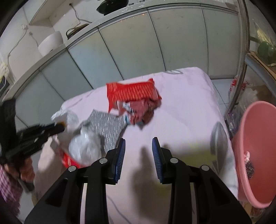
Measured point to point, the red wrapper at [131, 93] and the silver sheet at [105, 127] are 9.3 cm apart.
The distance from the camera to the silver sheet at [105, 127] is 21.8 cm.
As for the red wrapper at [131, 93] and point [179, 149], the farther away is the red wrapper at [131, 93].
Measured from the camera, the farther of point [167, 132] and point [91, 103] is point [91, 103].
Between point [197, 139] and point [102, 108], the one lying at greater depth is point [102, 108].
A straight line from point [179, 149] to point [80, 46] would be 101.5 cm long.
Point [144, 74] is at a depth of 90.7 cm.
